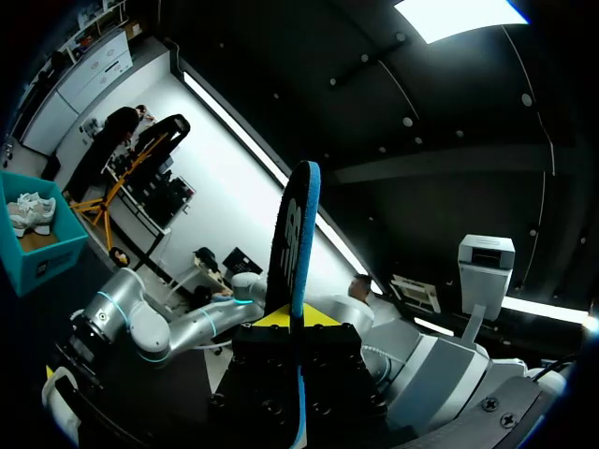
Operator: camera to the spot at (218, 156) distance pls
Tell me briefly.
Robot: Relative to the camera, the spot at (218, 156) sits at a depth of 281 cm.
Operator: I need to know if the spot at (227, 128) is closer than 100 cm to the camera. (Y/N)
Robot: N
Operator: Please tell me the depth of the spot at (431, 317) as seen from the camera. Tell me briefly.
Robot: The camera is separated from the spot at (431, 317) by 290 cm.
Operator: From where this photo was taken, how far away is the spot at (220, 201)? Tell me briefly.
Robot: Relative to the camera, the spot at (220, 201) sits at a depth of 288 cm.
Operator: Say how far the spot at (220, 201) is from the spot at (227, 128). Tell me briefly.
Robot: Straight-line distance, the spot at (220, 201) to the spot at (227, 128): 125 cm.
